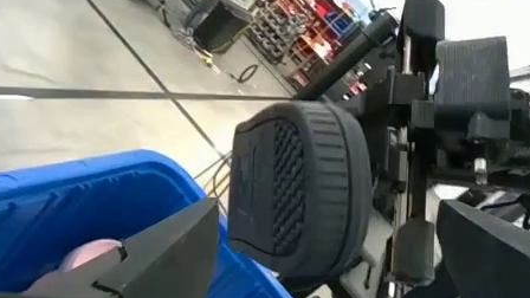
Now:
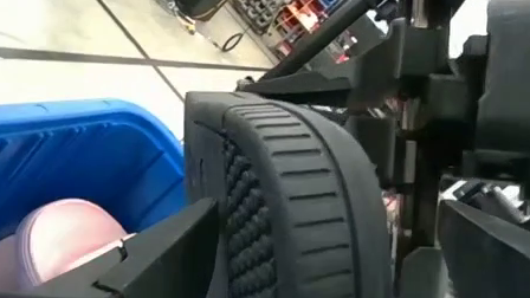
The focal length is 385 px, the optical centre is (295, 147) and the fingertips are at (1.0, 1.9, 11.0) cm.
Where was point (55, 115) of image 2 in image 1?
[93, 169]
